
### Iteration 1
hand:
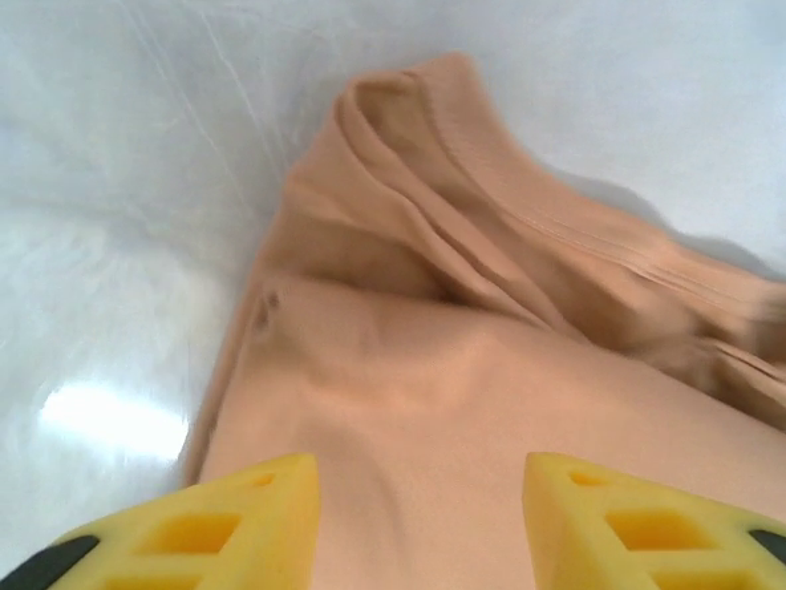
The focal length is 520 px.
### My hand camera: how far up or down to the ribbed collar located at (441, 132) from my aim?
Jog 5.2 centimetres up.


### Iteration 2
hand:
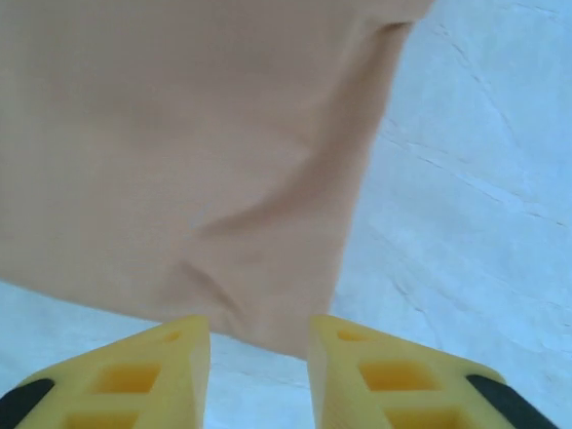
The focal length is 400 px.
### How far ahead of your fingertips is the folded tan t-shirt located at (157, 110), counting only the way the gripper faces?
The folded tan t-shirt located at (157, 110): 11.0 centimetres.

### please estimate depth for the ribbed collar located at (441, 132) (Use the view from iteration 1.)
11.7 centimetres.

